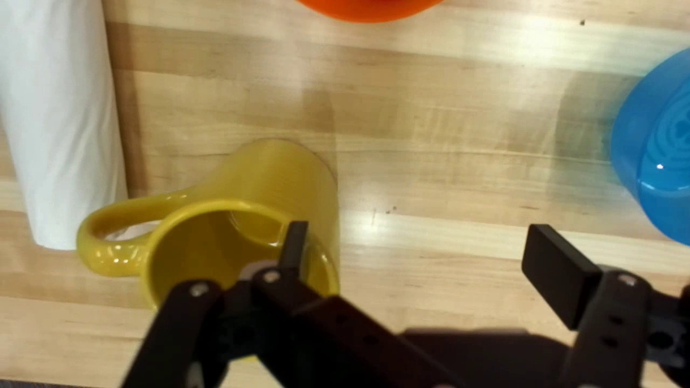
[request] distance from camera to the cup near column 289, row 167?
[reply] 212 millimeters
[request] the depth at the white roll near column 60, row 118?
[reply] 209 millimeters
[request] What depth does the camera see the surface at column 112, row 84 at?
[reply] 228 millimeters
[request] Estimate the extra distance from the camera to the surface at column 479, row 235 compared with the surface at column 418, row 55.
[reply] 48 millimeters
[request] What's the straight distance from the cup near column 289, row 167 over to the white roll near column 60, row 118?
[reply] 123 millimeters
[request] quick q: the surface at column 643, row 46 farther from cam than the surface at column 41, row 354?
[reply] nope
